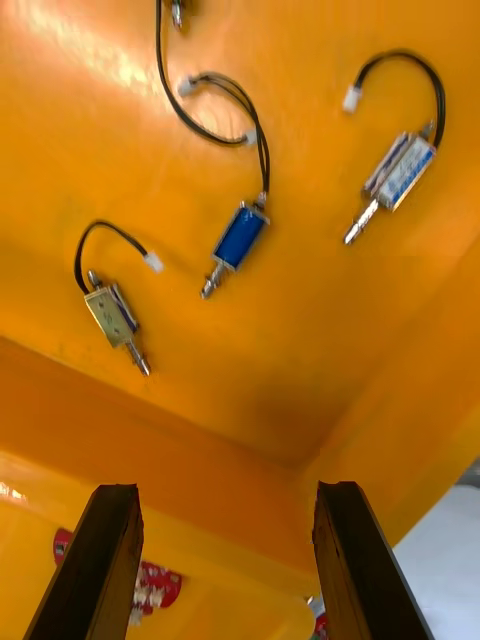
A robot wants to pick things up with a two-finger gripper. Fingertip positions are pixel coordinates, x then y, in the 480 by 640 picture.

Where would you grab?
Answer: [[195, 233], [259, 271]]

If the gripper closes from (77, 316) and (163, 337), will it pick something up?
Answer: Yes

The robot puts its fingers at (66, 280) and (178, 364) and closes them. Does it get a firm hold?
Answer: Yes

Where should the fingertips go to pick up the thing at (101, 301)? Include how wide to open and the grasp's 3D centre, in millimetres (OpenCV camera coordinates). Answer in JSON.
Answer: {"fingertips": [[54, 290], [180, 345]], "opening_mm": 71, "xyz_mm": [-59, 4, 207]}

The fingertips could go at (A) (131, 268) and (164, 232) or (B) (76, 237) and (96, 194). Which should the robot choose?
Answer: A

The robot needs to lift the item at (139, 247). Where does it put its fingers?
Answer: [[129, 268], [163, 229]]

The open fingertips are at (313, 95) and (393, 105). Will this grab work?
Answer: Yes

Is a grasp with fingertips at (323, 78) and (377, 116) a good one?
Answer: Yes

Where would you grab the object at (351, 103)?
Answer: [[330, 67], [385, 100]]

